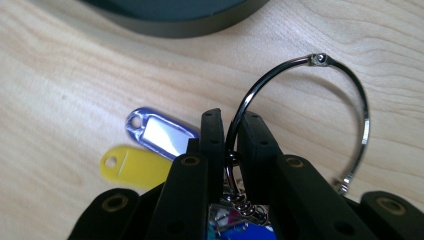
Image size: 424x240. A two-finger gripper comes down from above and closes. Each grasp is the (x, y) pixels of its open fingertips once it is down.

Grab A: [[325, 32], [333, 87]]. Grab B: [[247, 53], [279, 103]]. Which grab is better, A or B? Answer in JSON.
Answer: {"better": "B", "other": "misses"}

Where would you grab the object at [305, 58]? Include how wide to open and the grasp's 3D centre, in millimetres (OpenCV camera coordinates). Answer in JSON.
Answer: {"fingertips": [[276, 43], [293, 90]], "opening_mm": 28, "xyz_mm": [41, -29, 120]}

